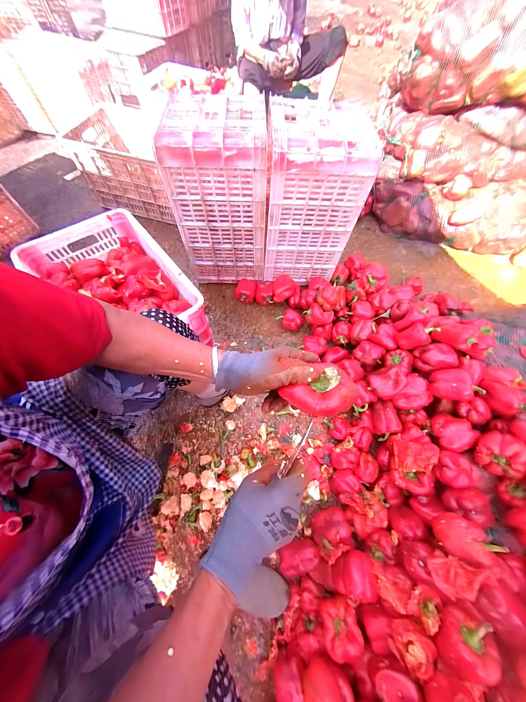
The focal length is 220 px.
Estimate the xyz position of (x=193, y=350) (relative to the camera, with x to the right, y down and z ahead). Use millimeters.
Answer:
(-92, -1, 298)

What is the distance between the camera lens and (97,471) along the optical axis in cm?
34.0

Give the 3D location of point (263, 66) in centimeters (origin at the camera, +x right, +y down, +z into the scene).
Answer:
(0.3, -164.4, 129.8)

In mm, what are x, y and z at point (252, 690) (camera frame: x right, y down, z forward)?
(-24, 787, 521)

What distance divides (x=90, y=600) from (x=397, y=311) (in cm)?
93.7

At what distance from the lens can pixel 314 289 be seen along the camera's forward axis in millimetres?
904

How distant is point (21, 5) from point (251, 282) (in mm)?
2248

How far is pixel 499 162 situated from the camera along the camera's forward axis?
3.249 ft

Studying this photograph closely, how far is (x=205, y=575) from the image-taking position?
228 millimetres

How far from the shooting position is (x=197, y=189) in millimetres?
656

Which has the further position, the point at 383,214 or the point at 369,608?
the point at 383,214

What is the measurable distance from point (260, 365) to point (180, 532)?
65.4 cm

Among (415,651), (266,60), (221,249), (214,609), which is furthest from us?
(266,60)

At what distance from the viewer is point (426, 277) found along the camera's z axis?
108.3 centimetres

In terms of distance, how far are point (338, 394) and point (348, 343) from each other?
0.654m

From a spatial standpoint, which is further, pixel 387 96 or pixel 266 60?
pixel 387 96

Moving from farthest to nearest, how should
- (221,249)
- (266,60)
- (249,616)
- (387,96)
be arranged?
(387,96), (266,60), (221,249), (249,616)

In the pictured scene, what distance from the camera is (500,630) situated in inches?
15.99

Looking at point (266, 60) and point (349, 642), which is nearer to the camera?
point (349, 642)

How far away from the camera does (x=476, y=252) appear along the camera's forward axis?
3.772ft

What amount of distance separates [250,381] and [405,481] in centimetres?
56.4

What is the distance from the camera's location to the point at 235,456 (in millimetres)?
713

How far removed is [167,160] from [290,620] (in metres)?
1.192
